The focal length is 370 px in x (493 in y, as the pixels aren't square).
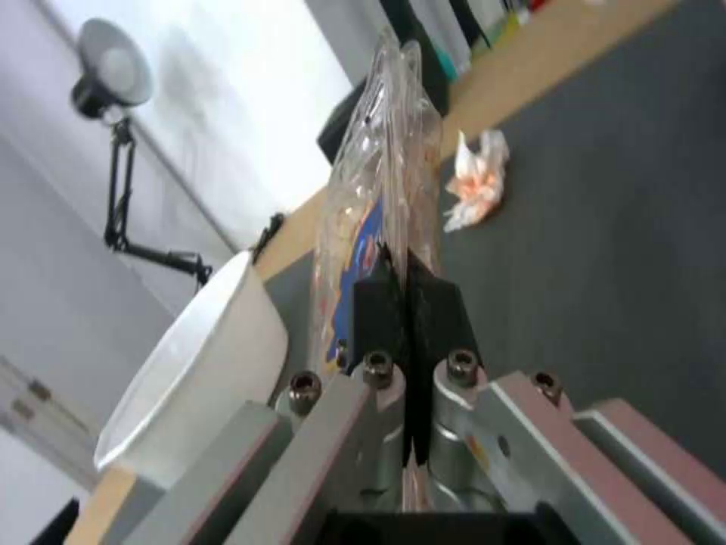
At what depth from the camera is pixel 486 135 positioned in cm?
34.6

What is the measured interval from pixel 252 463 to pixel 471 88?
550 mm

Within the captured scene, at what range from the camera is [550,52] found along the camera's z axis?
432 mm

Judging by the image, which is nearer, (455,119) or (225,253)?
(455,119)

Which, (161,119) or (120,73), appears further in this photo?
(161,119)

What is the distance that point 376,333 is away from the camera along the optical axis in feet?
0.349

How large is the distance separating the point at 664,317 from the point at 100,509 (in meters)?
0.699

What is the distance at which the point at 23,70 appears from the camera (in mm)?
916

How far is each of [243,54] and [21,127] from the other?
75.0cm

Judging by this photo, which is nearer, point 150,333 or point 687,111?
point 687,111

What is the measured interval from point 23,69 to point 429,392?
1253 millimetres

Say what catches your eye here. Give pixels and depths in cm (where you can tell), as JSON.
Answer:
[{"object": "crumpled tissue", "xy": [476, 182], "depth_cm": 33.4}, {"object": "clear clamshell tray", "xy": [382, 196]}]

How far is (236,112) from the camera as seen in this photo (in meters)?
0.841

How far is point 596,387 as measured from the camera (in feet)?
0.611

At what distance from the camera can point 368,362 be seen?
0.093 m

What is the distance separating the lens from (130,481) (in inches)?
20.92

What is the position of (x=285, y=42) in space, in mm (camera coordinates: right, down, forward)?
(-153, -339, 720)

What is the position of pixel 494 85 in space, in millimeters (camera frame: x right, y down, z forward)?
(174, -186, 486)
